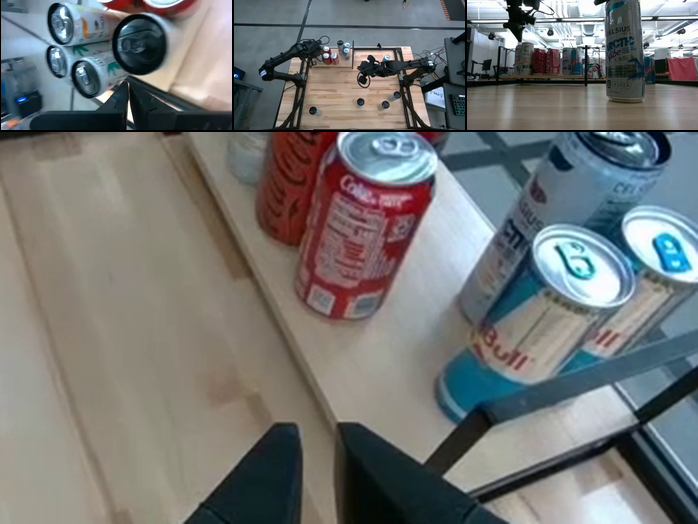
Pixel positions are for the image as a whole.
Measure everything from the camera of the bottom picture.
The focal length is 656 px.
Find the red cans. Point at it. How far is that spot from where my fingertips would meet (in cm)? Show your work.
Where the fingertips would meet: pixel (329, 454), depth ~ 10.9 cm
Red cans: pixel (362, 216), depth ~ 35.9 cm
Ahead = object depth - fingertip depth = 35.9 - 10.9 = 25.0 cm
Right of the fingertips ~ 4.2 cm
Down from the fingertips ~ -8.9 cm
Distance = sqrt(ahead**2 + right**2 + down**2) = sqrt(25.0**2 + 4.2**2 + (-8.9)**2) = 26.9 cm
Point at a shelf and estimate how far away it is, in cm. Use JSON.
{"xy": [391, 371], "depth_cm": 42.7}
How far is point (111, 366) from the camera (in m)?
0.45
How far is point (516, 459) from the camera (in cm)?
40.5
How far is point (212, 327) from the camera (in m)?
0.48
